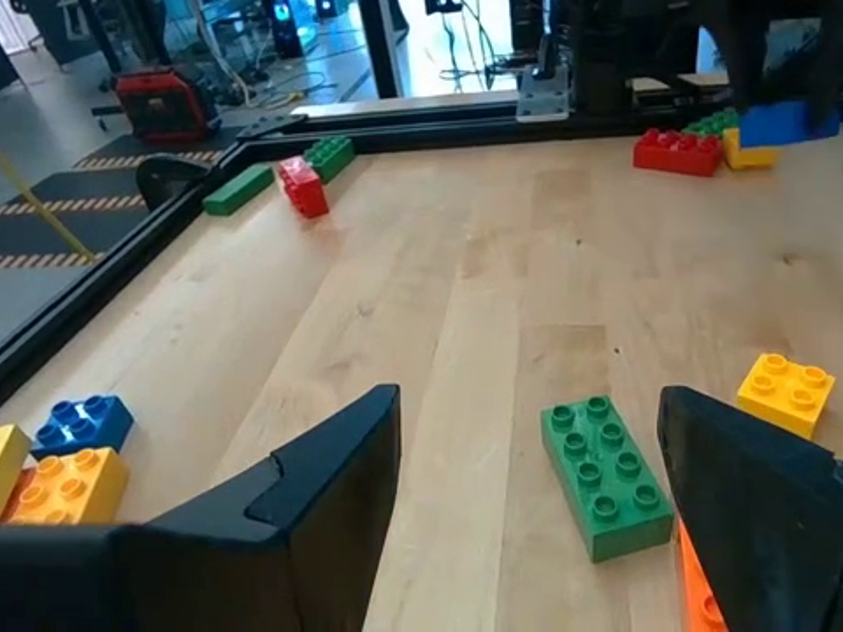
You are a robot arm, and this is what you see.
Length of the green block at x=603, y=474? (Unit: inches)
2.6 in
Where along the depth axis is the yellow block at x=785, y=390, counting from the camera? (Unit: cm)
24.5 cm
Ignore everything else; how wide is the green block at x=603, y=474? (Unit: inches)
1.3 in
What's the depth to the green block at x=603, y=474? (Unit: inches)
8.8 in
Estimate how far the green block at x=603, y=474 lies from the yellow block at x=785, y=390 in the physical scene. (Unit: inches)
3.6 in
